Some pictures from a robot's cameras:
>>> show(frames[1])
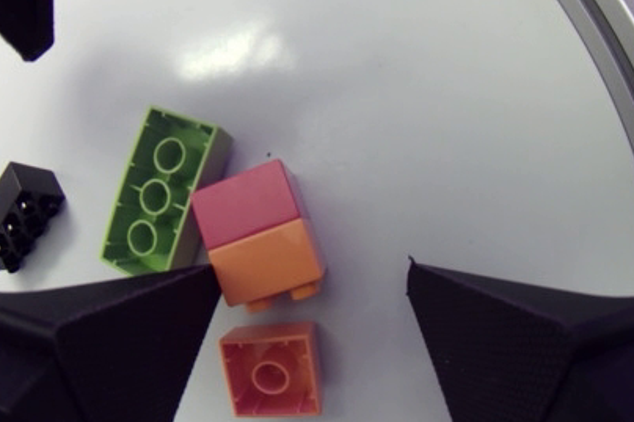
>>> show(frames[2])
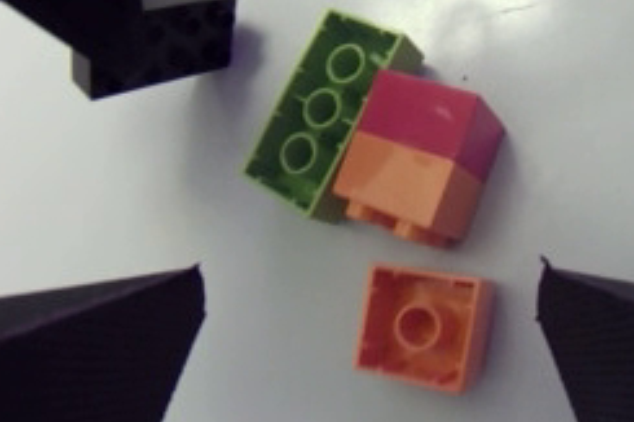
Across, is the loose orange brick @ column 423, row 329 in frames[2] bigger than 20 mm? yes
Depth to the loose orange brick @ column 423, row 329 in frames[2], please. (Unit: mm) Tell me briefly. The depth of the loose orange brick @ column 423, row 329 in frames[2] is 155 mm.
